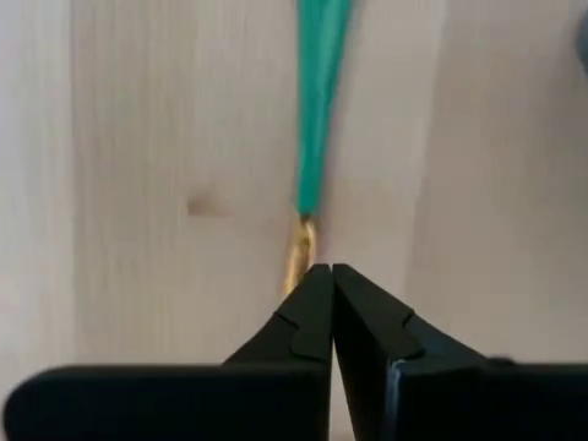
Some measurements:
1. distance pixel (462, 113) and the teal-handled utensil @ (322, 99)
56 millimeters
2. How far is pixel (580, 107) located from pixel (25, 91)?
219 millimeters
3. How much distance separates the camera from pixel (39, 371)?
178 millimeters
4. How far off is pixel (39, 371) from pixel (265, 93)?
159 millimeters
